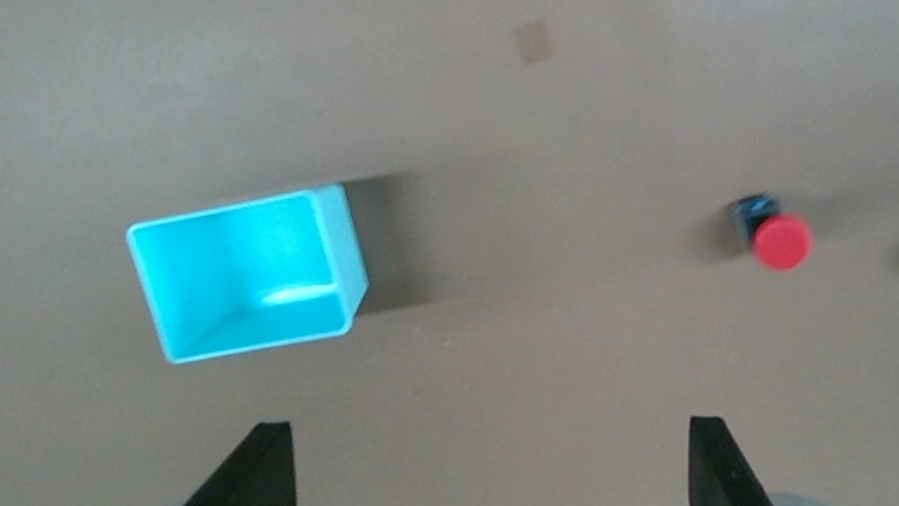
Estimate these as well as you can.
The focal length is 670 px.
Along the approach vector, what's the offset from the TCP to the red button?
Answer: 11.2 inches
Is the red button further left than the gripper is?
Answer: No
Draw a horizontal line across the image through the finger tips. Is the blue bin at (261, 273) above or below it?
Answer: Above
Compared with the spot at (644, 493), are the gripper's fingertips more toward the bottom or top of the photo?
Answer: Top
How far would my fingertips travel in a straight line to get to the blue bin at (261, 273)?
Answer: 17.5 inches
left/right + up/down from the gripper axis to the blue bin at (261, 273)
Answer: Left: 8.6 inches, then down: 1.9 inches
